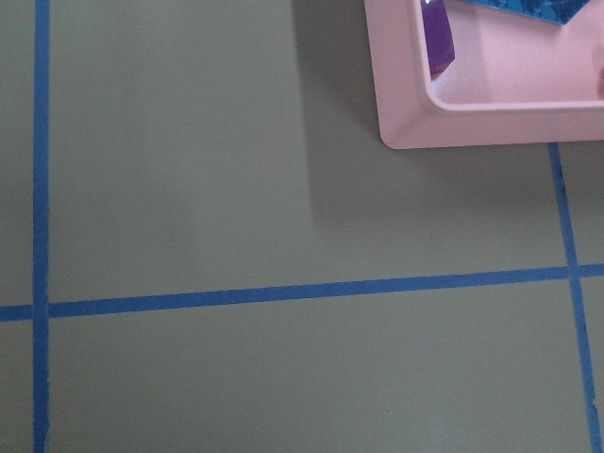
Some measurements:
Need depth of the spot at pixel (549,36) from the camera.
roughly 381 millimeters
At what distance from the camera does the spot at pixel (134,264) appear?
roughly 306 millimeters
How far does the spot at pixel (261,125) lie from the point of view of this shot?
roughly 333 millimeters
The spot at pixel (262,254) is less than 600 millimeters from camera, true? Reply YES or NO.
YES
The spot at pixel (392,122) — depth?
roughly 315 millimeters
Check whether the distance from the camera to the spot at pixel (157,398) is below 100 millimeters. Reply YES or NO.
NO
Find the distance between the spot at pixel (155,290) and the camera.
roughly 307 millimeters
